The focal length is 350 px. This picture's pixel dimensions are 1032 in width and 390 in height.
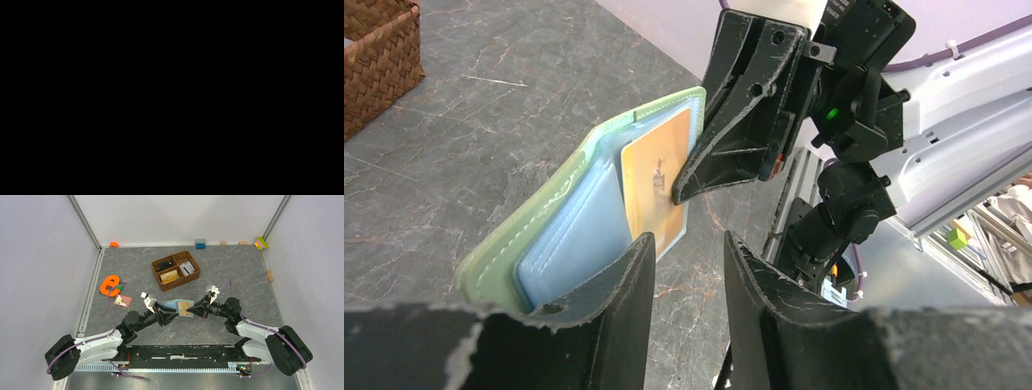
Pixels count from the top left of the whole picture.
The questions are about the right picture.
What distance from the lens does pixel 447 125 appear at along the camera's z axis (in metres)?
0.345

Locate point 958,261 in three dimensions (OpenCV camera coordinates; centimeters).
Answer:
(58.0, 14.4, 76.0)

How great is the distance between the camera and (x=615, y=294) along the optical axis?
0.084 meters

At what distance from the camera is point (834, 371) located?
36 millimetres

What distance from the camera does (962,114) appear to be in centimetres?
35.6

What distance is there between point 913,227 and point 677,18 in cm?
65.1

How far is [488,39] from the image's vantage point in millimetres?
459

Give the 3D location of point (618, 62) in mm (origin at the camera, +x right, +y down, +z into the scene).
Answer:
(-127, -227, 594)

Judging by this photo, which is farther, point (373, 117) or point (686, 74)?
point (686, 74)

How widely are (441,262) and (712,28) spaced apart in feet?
2.037

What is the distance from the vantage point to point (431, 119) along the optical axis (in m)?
0.340

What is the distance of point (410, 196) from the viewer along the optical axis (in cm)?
28.3

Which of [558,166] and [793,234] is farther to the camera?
[793,234]

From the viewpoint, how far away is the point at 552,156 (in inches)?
15.25

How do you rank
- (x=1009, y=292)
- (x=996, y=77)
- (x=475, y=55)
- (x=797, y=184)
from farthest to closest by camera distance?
1. (x=1009, y=292)
2. (x=797, y=184)
3. (x=475, y=55)
4. (x=996, y=77)

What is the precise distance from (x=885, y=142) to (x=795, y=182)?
30.7 cm

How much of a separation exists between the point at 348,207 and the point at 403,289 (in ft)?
0.256

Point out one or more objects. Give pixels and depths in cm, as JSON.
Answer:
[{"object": "tan-orange credit card", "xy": [657, 182], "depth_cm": 17.4}]
